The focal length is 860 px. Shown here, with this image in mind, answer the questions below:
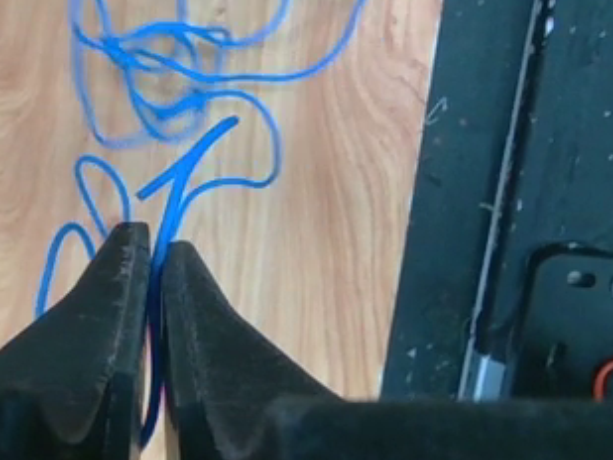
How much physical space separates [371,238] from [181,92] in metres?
0.096

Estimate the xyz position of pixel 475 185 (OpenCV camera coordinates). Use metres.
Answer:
(0.067, -0.019, 0.365)

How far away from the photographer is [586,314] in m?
0.364

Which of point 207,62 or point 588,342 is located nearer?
point 207,62

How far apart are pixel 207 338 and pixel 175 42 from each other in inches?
9.51

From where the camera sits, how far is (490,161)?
14.26 inches

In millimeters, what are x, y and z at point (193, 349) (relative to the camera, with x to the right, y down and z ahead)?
(-12, 13, 93)

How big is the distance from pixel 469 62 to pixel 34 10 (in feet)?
0.562

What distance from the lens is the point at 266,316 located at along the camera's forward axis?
363mm

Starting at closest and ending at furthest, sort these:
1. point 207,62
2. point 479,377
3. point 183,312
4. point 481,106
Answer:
point 183,312, point 207,62, point 481,106, point 479,377

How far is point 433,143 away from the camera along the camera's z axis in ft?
1.168

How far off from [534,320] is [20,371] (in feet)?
0.993

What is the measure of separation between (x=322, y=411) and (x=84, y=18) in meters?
0.300

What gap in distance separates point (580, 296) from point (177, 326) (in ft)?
0.944

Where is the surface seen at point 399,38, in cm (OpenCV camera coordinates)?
(3.4, -7.2, 32.5)

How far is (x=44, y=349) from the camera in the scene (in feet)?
0.291

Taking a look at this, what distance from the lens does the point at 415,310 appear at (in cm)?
38.0

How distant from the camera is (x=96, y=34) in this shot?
1.038ft

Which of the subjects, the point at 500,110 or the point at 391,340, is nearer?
the point at 500,110

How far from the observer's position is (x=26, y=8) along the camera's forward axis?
311 mm

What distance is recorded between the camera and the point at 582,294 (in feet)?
1.183

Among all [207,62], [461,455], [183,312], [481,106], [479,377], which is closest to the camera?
[461,455]

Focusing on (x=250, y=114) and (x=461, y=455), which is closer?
(x=461, y=455)
